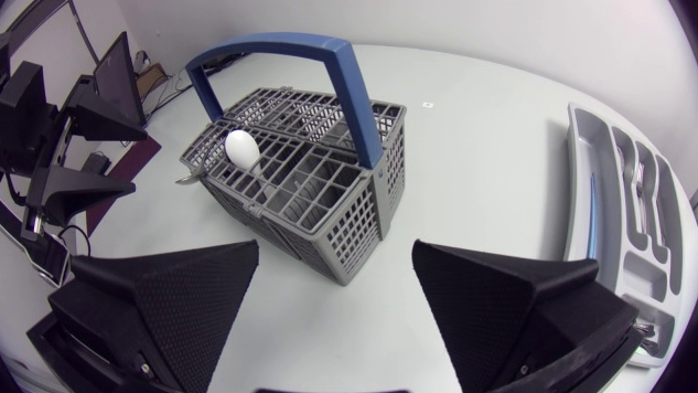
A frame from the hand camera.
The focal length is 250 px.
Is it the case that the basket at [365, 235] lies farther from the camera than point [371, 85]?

No

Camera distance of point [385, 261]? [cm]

I'd say 26 centimetres.

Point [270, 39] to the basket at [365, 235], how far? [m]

They're about 0.18 metres apart.

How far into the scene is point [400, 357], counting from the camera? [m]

That's 0.19 metres.

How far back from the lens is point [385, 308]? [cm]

Somewhere near 23 centimetres.

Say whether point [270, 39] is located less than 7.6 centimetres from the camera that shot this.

No

